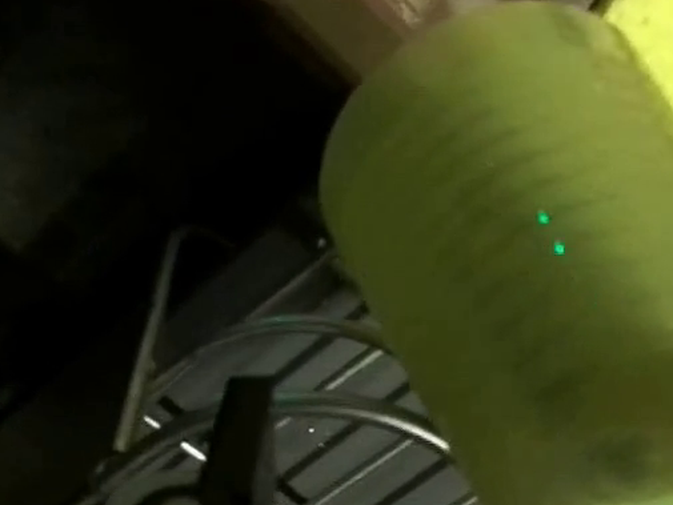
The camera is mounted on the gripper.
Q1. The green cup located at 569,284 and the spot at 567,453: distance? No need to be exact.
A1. 26 millimetres.

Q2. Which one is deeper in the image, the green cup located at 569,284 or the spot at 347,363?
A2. The spot at 347,363.

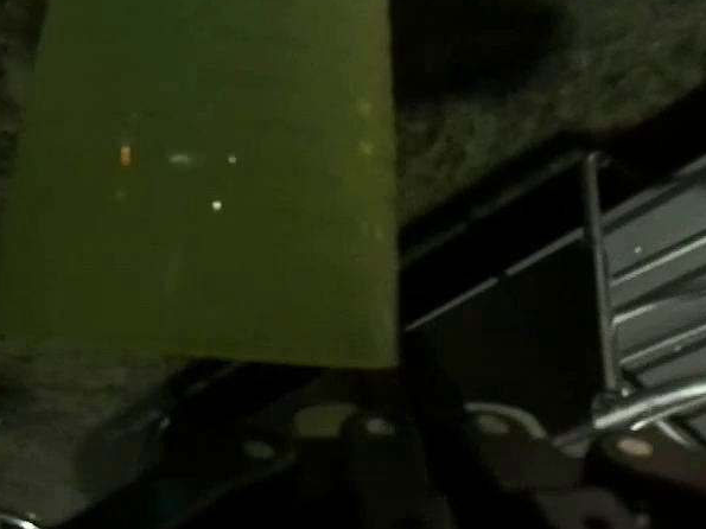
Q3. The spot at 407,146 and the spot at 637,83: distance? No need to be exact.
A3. 73 millimetres.

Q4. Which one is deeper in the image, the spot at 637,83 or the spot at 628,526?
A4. The spot at 637,83.

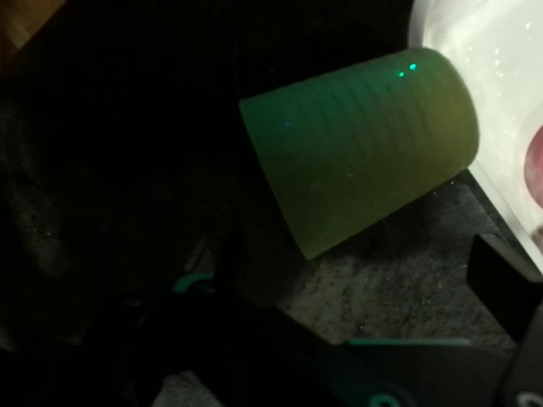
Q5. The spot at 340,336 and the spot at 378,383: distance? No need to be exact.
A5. 188 millimetres.

